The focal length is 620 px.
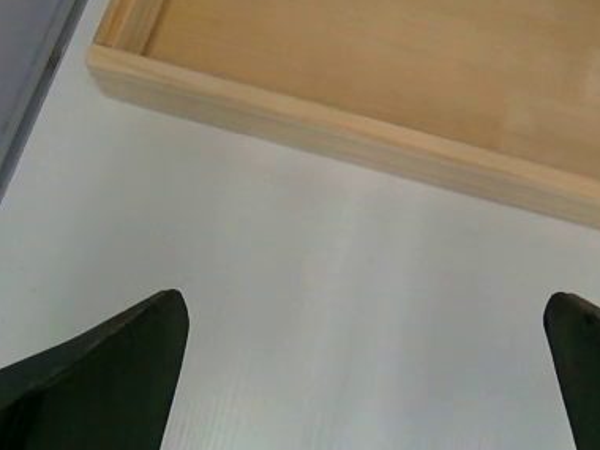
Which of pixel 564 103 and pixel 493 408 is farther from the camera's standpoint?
pixel 564 103

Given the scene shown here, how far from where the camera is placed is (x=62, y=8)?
536 millimetres

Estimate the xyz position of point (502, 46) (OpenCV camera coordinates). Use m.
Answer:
(0.164, -0.145, 0.481)

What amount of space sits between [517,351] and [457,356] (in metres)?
0.044

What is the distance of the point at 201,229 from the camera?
44.9 centimetres

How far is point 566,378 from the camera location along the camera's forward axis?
0.430ft

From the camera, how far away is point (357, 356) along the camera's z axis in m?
0.421

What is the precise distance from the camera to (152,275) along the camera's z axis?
44.1 centimetres

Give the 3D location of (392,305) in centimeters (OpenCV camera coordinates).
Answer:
(6.6, 5.7, 43.0)

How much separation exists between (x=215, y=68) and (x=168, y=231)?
5.10 inches

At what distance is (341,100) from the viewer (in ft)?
1.538

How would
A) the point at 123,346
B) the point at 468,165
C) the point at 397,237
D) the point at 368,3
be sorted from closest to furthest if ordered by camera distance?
the point at 123,346 → the point at 468,165 → the point at 397,237 → the point at 368,3

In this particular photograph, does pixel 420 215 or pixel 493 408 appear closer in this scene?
pixel 493 408

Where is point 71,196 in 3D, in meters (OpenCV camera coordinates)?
(-0.159, -0.020, 0.458)

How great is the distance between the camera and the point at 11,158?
0.473 meters

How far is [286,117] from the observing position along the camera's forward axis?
42.0cm

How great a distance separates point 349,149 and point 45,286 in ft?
0.747

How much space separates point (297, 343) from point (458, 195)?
0.528 ft

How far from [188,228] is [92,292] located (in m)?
0.077

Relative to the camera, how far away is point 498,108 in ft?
1.528

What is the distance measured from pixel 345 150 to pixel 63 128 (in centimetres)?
20.6

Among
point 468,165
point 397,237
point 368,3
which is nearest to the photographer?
point 468,165

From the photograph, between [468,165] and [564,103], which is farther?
[564,103]
